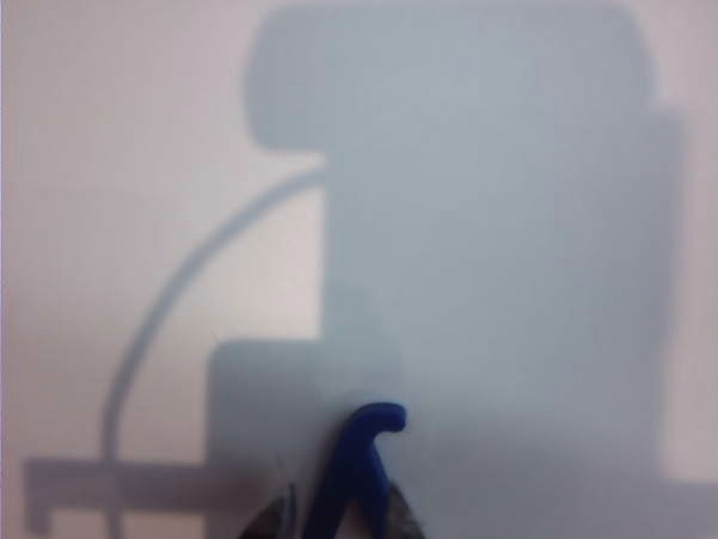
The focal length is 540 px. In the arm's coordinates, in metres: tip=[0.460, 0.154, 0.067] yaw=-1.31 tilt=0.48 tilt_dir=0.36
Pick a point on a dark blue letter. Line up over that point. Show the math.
Dark blue letter: at (355, 472)
Where the gripper would land: (356, 444)
Gap right in the image ~ -0.001 m
Gap up in the image ~ -0.006 m
Image right, in the arm's axes = (cos(yaw), sin(yaw)) = (cos(-1.31), sin(-1.31)) = (0.258, -0.966)
Image up, in the arm's axes = (-sin(yaw), cos(yaw)) = (0.966, 0.258)
Move = gap right * image right + gap up * image up = -0.001 * (0.258, -0.966) + (-0.006) * (0.966, 0.258) = (-0.006, -0.001) m
Goal = tip + move = (0.460, 0.154) + (-0.006, -0.001) = (0.454, 0.153) m
Length of the move = sqrt((-0.006)**2 + (-0.001)**2) = 0.006 m
Lined up before the move (within 0.02 m)? 0.006 < 0.02, so yes
